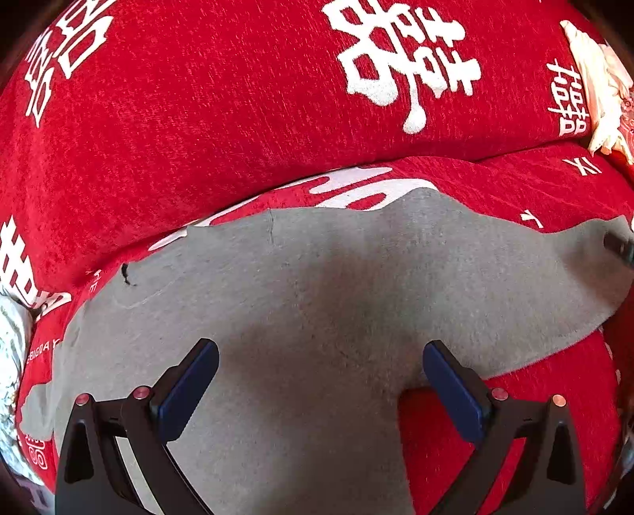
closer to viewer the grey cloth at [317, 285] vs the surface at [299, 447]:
surface at [299, 447]
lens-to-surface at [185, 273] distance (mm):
217
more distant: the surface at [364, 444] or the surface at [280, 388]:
surface at [280, 388]
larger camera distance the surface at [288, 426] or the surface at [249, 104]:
surface at [249, 104]
